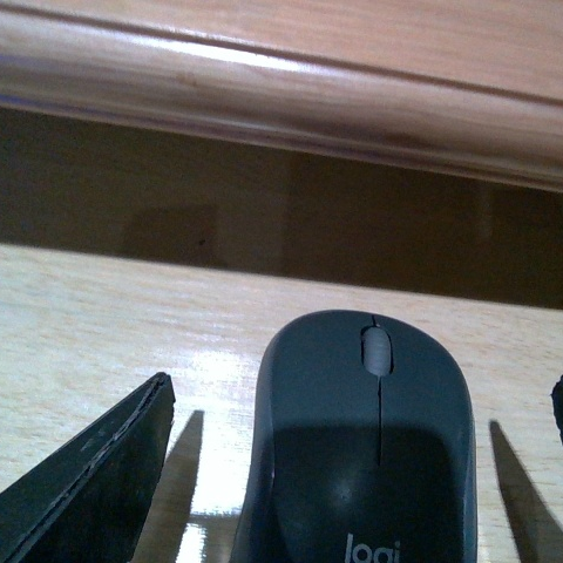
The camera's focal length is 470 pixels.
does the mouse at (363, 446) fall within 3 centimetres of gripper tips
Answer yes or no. Yes.
